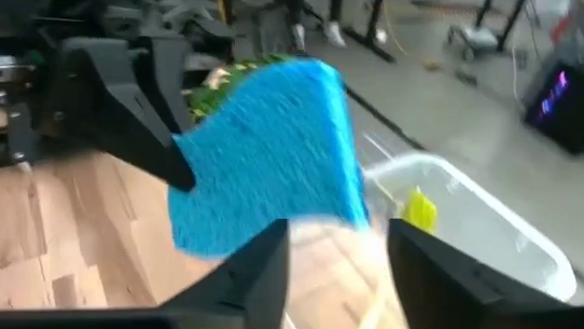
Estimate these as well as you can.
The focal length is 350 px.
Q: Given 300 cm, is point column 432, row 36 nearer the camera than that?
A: no
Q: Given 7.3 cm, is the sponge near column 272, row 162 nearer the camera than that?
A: no
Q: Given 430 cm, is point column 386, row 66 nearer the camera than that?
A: yes
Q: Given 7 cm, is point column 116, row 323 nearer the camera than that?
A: yes
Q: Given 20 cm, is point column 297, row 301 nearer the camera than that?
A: no
